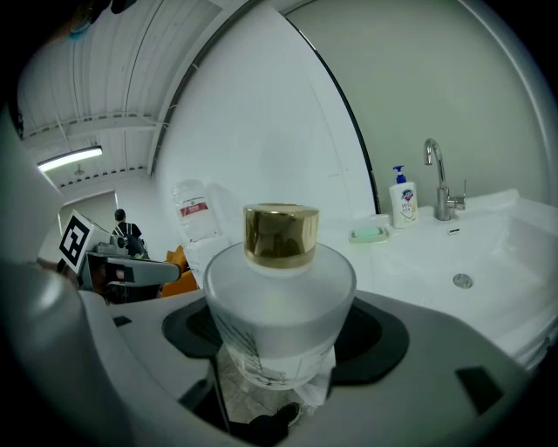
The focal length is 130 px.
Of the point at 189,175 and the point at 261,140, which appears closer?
the point at 261,140

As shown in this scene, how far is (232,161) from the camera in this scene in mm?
812

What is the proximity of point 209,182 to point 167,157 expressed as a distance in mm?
1541

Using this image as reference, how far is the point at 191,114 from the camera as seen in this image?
39.64 inches

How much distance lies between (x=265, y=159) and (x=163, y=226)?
2898 mm

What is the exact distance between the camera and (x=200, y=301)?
0.07 meters

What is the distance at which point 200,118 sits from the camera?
930 millimetres

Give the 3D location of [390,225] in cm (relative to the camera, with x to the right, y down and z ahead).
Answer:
(39.6, 1.1, 39.1)

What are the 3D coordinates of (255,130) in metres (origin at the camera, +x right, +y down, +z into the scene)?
(-0.140, -0.525, 0.656)

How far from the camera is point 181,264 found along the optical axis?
1620 mm

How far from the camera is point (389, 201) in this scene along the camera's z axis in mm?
499

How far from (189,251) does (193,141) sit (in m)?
1.07

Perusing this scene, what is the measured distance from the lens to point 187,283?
3.823 feet

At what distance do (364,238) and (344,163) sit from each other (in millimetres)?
299

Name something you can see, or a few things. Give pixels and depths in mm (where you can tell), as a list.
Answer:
- soap dish (369, 233): 394 mm
- bottle (281, 297)
- shoe (281, 417)

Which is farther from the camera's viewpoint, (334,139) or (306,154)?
(306,154)

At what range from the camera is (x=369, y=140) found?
47.8 cm

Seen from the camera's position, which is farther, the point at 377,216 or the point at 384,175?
the point at 384,175
